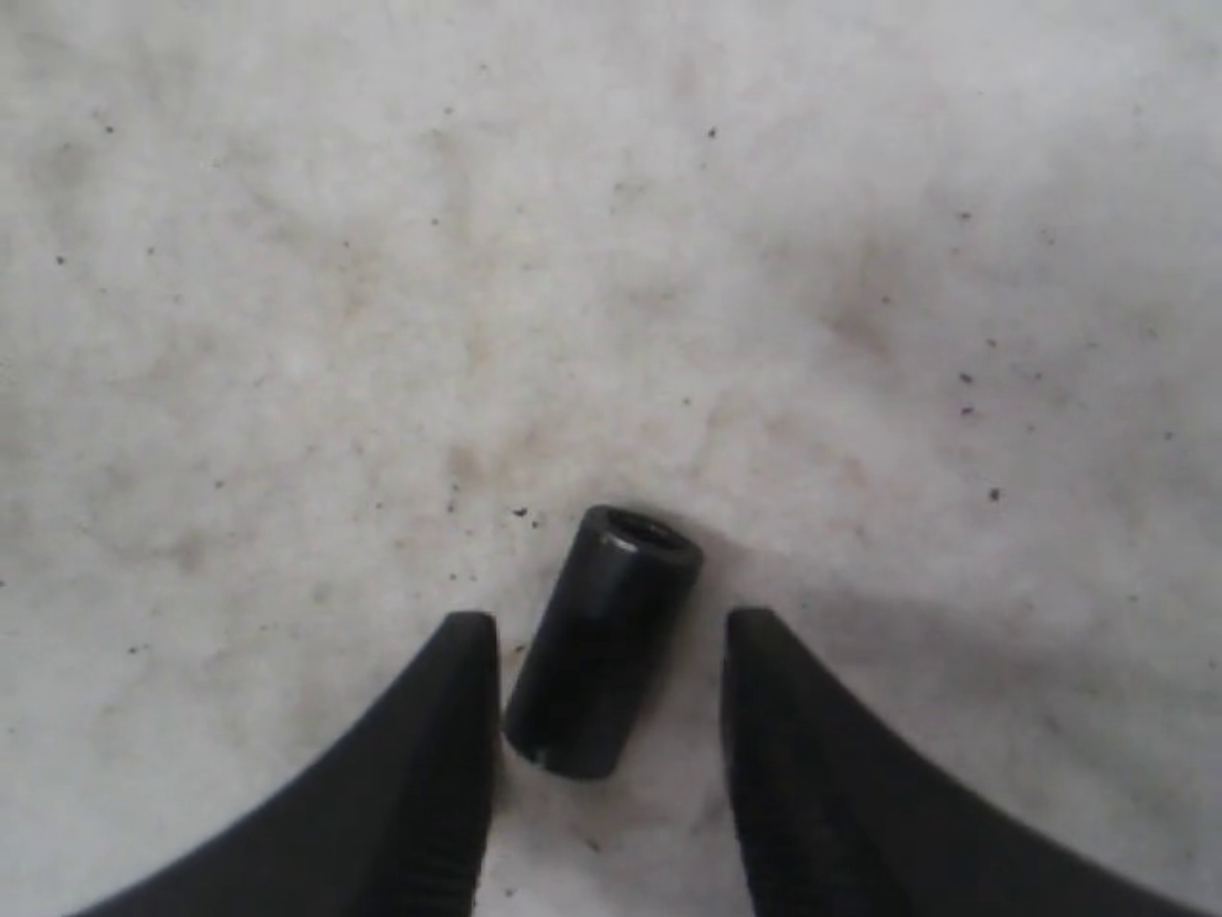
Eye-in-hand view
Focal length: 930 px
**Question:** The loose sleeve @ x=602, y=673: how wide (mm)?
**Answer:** 18 mm

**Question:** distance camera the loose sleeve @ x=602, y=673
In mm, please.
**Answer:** 127 mm

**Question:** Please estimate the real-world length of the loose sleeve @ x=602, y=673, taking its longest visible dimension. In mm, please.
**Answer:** 37 mm

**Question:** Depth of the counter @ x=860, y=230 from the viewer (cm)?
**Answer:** 13.0 cm

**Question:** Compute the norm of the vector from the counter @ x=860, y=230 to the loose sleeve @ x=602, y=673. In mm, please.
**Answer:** 70 mm

